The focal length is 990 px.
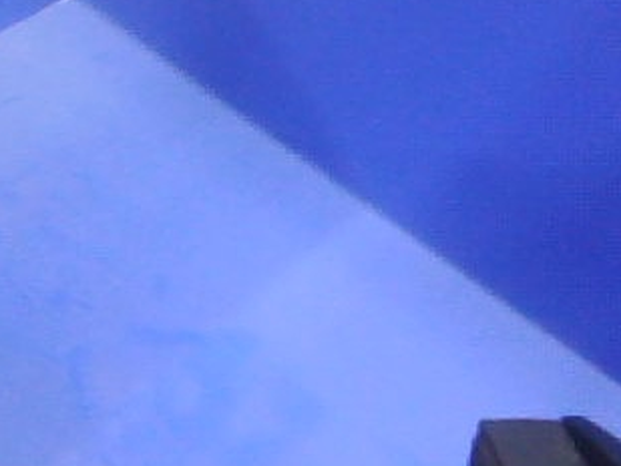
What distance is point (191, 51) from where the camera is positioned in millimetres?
487

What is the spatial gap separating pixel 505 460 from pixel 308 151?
370mm

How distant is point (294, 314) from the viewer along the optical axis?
1.387 ft

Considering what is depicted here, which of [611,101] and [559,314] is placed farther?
[559,314]

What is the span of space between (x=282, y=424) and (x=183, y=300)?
7.0cm

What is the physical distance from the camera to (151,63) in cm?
51.2

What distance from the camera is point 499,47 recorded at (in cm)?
36.3

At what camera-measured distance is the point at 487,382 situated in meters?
0.414

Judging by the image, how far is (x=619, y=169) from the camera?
357 mm

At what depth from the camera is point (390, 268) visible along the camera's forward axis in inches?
17.50

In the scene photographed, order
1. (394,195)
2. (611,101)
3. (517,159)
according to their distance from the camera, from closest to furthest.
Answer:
1. (611,101)
2. (517,159)
3. (394,195)

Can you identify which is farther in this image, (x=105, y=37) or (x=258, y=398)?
(x=105, y=37)

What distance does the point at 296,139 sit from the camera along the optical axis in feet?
1.534

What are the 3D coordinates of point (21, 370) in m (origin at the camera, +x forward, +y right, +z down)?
(0.390, -0.116, 0.056)

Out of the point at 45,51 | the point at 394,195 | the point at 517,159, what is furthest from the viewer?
the point at 45,51

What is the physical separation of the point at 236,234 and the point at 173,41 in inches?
4.46

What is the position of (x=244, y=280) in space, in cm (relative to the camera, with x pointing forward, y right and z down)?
(43.1, -2.9, 2.1)

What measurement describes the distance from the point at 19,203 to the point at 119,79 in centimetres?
9.5

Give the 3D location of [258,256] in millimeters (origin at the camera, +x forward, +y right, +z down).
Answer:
(440, -23, 10)

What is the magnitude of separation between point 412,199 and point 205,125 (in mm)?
115

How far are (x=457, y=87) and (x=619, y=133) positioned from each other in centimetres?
6.5

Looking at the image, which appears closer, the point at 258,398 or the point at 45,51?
the point at 258,398

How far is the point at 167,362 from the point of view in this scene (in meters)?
0.398
